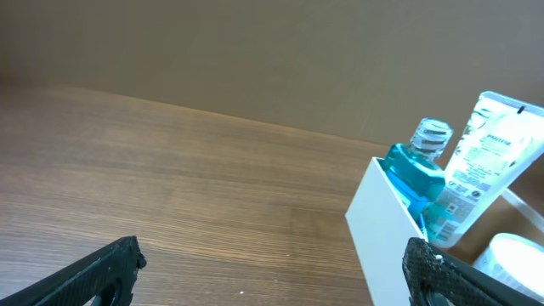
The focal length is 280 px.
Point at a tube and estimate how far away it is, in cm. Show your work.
Position in the image: (501, 143)
Edge pixels: (453, 245), (522, 102)
Span in the image = sqrt((522 - 453)**2 + (245 - 102)**2) = 159 px
Actual span ~ 17.9 cm
Distance from the camera = focal length * actual span / span in the image = 280 * 17.9 / 159 = 31.5 cm
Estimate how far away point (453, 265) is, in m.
0.07
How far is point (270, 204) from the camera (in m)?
0.39
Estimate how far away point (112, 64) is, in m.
0.55
